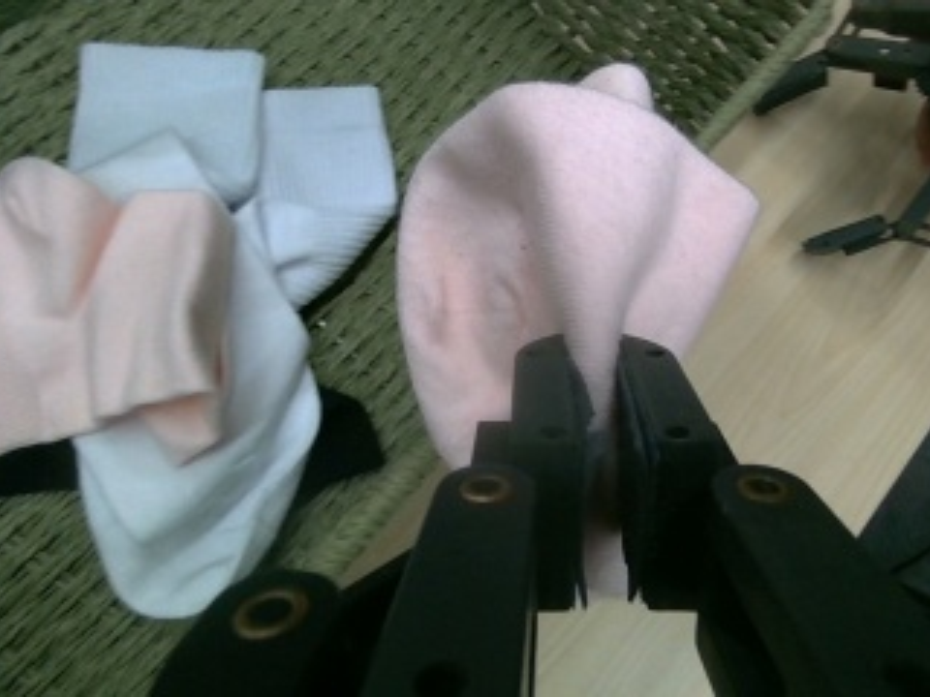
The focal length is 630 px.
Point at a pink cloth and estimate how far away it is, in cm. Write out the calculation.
Location: (77, 283)
Opposite edges: (76, 435), (79, 180)
Size in the image = √((79 - 76)² + (435 - 180)²) = 255 px
Real size ≈ 8.4 cm
Depth = focal length · real size / size in the image = 630 · 8.4 / 255 = 20.8 cm
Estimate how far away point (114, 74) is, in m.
0.252
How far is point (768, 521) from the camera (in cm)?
6.5
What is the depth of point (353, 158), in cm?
27.4
